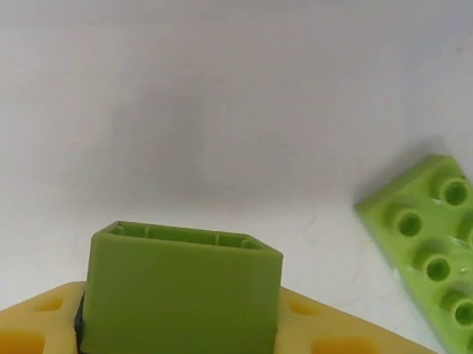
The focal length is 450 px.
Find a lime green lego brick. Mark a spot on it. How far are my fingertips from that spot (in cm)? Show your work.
Where the fingertips would meet: at (176, 309), depth: about 9.4 cm
Lime green lego brick: at (181, 299), depth: about 7.3 cm
Ahead = object depth - fingertip depth = 7.3 - 9.4 = -2.1 cm
Right of the fingertips: about 0.1 cm
Down from the fingertips: about -0.9 cm
Total distance = sqrt(ahead^2 + right^2 + down^2) = sqrt((-2.1)^2 + 0.1^2 + (-0.9)^2) = 2.3 cm
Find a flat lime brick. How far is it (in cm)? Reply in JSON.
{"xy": [451, 257], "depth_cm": 13.3}
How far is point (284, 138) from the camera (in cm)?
13.9
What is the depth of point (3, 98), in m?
0.136
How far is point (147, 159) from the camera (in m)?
0.138
